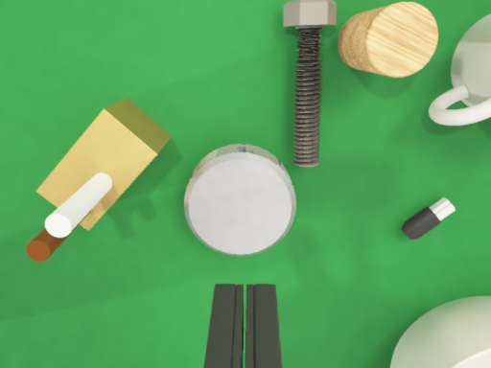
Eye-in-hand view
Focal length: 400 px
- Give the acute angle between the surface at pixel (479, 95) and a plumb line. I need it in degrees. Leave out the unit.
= 3
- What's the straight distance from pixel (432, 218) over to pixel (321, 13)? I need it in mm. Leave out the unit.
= 184
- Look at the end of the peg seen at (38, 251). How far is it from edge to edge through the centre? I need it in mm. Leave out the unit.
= 13
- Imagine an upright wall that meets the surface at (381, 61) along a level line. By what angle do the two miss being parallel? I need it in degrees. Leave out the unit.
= 89
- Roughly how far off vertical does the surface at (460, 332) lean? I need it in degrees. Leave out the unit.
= 6
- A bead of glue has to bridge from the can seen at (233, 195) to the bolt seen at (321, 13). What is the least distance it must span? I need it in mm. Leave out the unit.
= 8
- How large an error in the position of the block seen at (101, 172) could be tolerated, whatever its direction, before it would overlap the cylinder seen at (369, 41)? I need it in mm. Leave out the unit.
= 142
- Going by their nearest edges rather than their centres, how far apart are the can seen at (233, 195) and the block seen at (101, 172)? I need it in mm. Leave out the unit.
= 29
